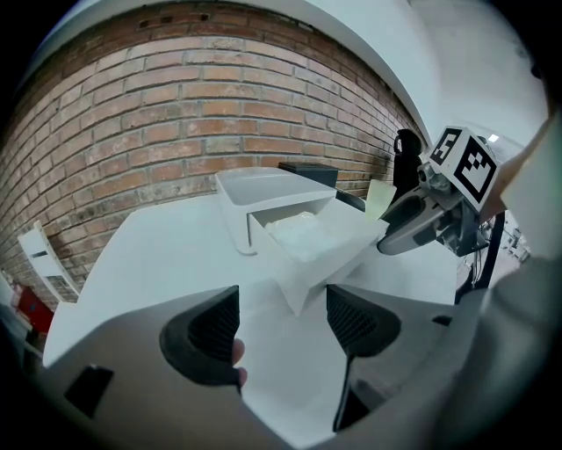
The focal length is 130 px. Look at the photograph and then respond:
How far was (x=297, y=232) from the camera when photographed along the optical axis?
211 millimetres

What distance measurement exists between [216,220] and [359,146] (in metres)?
0.788

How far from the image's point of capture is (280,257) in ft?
0.340

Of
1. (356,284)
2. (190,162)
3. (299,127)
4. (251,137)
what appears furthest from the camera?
(299,127)

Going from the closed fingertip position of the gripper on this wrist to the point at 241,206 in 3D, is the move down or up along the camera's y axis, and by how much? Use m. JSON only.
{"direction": "up", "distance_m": 0.070}

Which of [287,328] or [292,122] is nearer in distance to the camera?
[287,328]

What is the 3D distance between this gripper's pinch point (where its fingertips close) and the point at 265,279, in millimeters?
68

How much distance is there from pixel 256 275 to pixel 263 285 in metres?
0.018

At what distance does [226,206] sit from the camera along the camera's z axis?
0.211m

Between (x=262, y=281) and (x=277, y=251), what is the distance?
0.080 meters

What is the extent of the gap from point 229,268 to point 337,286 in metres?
0.147

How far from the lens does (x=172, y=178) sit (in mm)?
325

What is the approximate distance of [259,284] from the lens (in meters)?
0.159

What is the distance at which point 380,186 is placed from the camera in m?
0.296

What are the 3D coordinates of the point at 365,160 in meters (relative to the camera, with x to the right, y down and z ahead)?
(0.512, -0.374, 0.697)

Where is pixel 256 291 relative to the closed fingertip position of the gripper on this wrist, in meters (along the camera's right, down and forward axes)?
(-0.040, 0.033, 0.040)

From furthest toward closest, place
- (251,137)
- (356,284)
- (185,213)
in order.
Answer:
(251,137) → (185,213) → (356,284)

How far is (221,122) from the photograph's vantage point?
319mm

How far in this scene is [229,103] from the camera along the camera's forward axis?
299mm

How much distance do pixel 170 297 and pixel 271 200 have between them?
0.594 feet

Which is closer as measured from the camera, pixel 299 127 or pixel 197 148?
pixel 197 148

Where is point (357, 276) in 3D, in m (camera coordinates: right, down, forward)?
(0.109, 0.081, 0.170)

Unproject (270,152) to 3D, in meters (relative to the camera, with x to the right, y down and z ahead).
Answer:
(-0.041, -0.242, 0.436)

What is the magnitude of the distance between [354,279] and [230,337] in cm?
16.8

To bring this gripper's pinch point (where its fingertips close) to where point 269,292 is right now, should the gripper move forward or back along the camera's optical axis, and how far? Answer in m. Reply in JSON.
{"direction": "forward", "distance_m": 0.040}

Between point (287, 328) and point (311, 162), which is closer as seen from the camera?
point (287, 328)

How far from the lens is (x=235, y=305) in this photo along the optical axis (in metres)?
0.080
